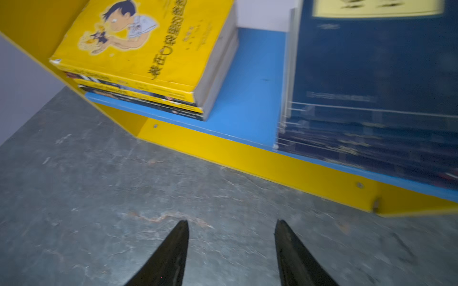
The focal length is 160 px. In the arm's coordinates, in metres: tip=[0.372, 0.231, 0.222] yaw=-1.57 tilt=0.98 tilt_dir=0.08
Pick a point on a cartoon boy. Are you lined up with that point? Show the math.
Cartoon boy: at (121, 18)
Where the gripper would land, going straight down: (244, 233)
Gap right in the image ≈ -0.146 m
Gap up in the image ≈ 0.229 m
Image right, in the arm's axes = (cos(yaw), sin(yaw)) = (cos(-1.57), sin(-1.57)) = (0.001, -1.000)
Image up, in the arm's axes = (-sin(yaw), cos(yaw)) = (1.000, 0.001)
Move = gap right × image right + gap up × image up = -0.146 × (0.001, -1.000) + 0.229 × (1.000, 0.001) = (0.229, 0.146) m
New position = tip + move = (0.372, 0.231) + (0.229, 0.146) = (0.601, 0.377) m
Distance to move = √(0.229² + 0.146²) = 0.272 m
Lined up (within 0.02 m)? 0.272 ≥ 0.02, so no
